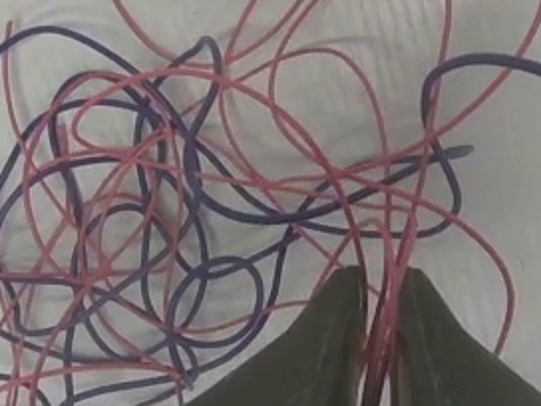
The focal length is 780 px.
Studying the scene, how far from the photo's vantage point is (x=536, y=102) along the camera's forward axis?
7.30 inches

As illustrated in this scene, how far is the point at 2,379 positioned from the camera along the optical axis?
0.258 meters

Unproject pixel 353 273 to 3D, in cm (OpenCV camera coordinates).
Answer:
(1.6, 1.3, 14.5)

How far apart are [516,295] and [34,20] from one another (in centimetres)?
15.0

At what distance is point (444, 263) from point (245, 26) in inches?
3.20

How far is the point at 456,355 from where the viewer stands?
0.317 feet

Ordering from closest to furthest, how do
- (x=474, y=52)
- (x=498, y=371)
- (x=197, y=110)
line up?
(x=498, y=371) < (x=474, y=52) < (x=197, y=110)

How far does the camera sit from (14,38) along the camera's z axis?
0.225 m

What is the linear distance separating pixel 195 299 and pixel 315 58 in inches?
3.09

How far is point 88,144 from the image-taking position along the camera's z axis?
0.743 ft

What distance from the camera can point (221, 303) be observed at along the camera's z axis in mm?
227

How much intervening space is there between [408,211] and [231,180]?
0.049 metres

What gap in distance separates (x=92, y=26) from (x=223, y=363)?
0.101m

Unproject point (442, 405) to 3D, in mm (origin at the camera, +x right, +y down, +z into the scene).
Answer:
(19, 22, 82)

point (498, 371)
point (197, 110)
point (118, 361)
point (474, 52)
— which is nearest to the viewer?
point (498, 371)

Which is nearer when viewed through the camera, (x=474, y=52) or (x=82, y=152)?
(x=474, y=52)

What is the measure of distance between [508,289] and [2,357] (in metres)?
0.158

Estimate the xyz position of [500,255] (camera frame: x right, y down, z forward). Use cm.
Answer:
(6.1, 1.3, 19.8)

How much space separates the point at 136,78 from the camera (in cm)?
21.7

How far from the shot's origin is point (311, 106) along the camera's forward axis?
0.668 feet

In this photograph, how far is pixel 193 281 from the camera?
0.228m

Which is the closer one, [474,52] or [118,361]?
[474,52]
